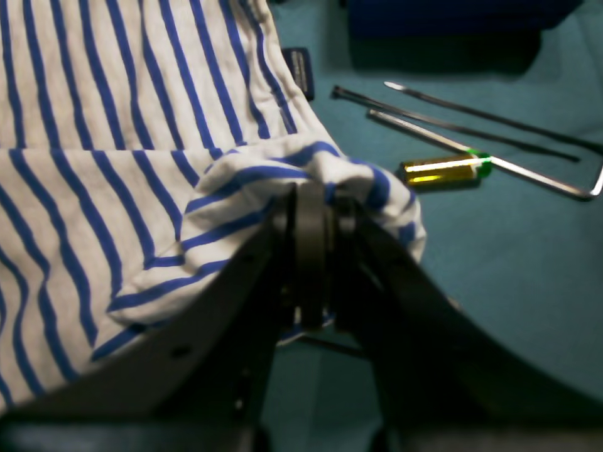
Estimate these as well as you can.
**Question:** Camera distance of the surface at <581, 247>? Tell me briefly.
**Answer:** Measured from the camera, the surface at <581, 247> is 19.3cm away.

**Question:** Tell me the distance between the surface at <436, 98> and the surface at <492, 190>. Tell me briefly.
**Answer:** Straight-line distance, the surface at <436, 98> to the surface at <492, 190>: 6.4cm.

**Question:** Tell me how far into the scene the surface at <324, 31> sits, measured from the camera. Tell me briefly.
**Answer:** In camera coordinates, the surface at <324, 31> has a depth of 20.9cm.

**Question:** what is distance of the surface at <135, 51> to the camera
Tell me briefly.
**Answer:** In this image, the depth of the surface at <135, 51> is roughly 20.8cm.

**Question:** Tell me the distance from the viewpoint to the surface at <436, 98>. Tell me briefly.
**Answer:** Relative to the camera, the surface at <436, 98> sits at a depth of 20.3cm.

